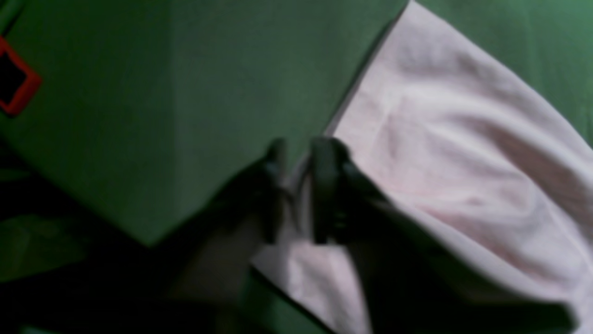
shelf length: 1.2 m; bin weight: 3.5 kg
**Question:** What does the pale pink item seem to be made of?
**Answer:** It seems to be made of soft fabric.

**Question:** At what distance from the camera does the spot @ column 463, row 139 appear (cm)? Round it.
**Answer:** Approximately 15 centimetres.

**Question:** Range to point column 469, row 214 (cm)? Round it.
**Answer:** Maybe 15 centimetres.

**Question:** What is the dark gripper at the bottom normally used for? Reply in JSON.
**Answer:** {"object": "gripper", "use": "grasping and moving objects"}

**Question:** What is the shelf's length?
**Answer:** 1.2 m

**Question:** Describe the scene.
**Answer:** A pale pink piece of cloth lies on a dark green surface, with some folds and wrinkles in it. Dark, blurry gripper fingers reach in from the bottom over the cloth. Part of a red and black object shows at the left edge.

